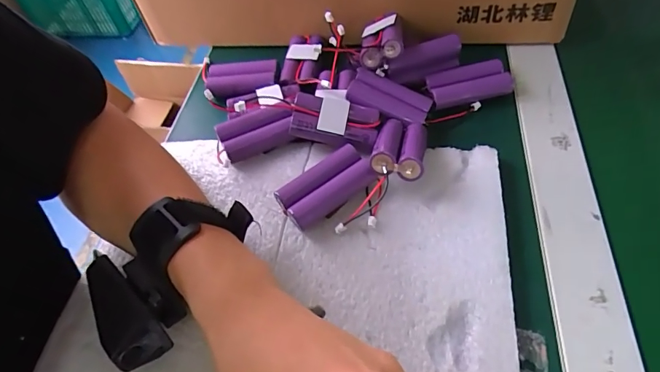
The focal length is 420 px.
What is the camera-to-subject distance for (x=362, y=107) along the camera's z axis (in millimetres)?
331

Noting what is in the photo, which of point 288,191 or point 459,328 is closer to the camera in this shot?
point 459,328

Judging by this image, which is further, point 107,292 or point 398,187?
point 398,187

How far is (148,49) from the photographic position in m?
1.792

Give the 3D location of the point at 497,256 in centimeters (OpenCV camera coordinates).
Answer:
(10.4, 4.4, 26.4)

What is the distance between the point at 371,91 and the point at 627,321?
228 mm

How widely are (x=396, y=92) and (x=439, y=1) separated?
0.654 ft

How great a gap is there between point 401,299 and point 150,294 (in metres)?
0.145

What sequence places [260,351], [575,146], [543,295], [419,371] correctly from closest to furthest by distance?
[260,351], [419,371], [543,295], [575,146]

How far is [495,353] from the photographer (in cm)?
23.0

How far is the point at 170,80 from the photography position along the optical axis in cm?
101.5

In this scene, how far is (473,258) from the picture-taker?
0.265 m

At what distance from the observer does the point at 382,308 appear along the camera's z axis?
253 millimetres

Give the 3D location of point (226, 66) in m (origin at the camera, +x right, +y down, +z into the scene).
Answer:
(-0.098, -0.113, 0.400)

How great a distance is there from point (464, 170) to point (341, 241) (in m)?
0.104

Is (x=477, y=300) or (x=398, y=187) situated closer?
(x=477, y=300)

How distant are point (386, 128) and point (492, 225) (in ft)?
0.353

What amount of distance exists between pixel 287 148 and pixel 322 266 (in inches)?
4.27

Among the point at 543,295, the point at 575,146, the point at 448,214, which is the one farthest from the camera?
the point at 575,146

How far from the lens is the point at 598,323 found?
9.60 inches

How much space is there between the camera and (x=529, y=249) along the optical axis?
271 mm

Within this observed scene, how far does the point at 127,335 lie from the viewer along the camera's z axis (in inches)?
8.63

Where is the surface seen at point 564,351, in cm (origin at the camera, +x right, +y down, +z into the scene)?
(13.2, 9.3, 23.7)
